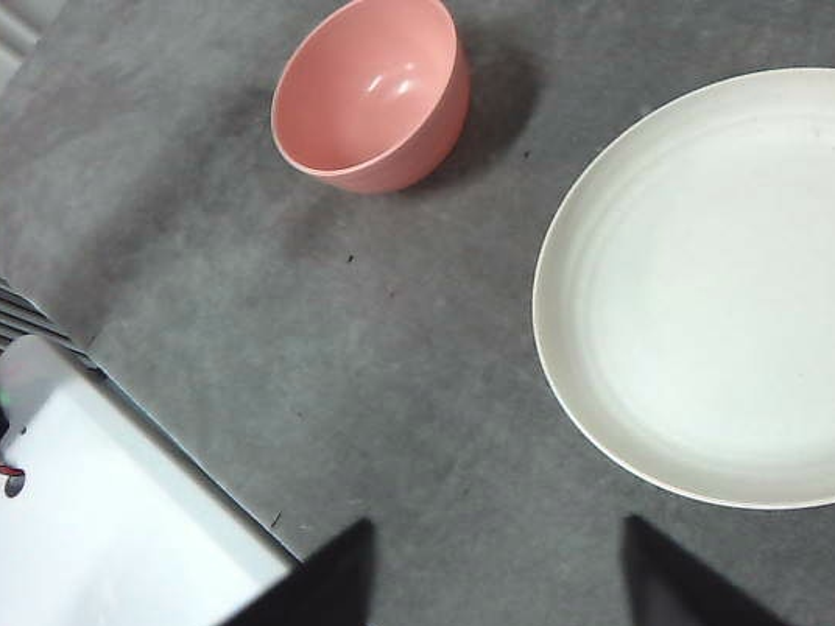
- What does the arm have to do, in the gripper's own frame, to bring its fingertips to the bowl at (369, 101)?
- left by 8.1 centimeters; up by 7.0 centimeters; forward by 38.0 centimeters
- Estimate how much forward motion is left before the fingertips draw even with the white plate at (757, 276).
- 21.3 centimeters
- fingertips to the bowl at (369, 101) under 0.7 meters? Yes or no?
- yes
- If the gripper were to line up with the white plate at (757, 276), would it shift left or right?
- right
